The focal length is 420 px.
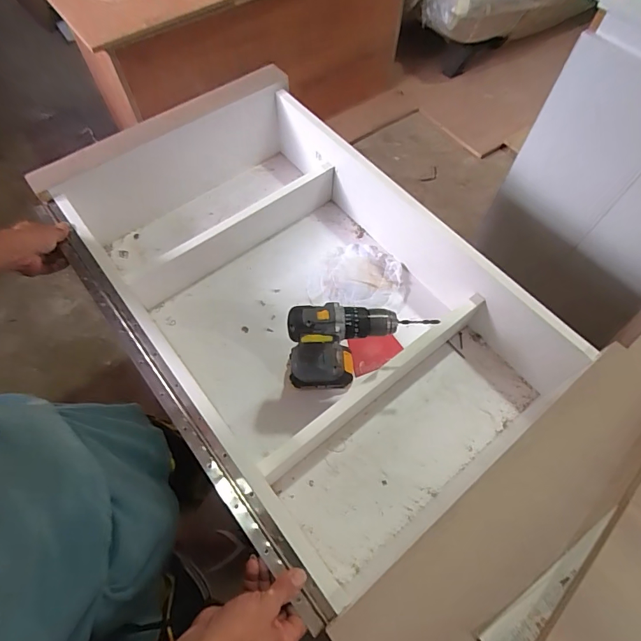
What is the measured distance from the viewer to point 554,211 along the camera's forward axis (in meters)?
1.184

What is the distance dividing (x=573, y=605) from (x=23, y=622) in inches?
20.25

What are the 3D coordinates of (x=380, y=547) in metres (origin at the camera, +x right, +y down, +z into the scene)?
(0.093, 0.355, 0.650)

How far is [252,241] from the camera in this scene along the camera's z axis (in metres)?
0.882

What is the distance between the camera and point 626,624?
17.61 inches

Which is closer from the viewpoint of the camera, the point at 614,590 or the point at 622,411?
the point at 614,590

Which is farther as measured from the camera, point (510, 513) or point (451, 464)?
point (451, 464)

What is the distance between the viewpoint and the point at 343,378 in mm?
748

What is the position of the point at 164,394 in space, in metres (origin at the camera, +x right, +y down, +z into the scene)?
(-0.224, 0.107, 0.597)

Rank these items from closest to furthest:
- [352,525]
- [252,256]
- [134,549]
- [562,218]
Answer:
[134,549] → [352,525] → [252,256] → [562,218]

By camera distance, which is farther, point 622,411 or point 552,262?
point 552,262

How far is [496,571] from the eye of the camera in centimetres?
48.3

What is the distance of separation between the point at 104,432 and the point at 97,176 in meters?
0.510

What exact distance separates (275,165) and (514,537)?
2.890 feet

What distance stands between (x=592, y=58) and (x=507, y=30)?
1233mm

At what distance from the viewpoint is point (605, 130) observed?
99.2 cm

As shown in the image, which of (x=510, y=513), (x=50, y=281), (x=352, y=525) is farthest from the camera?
(x=50, y=281)

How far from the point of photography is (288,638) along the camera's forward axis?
44.4cm

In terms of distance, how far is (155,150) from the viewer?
80.7 cm

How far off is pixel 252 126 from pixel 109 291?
48.2 cm

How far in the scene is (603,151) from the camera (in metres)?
1.024

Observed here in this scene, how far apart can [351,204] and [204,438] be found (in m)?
0.583

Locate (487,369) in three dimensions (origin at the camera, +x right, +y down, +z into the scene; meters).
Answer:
(0.314, 0.092, 0.785)
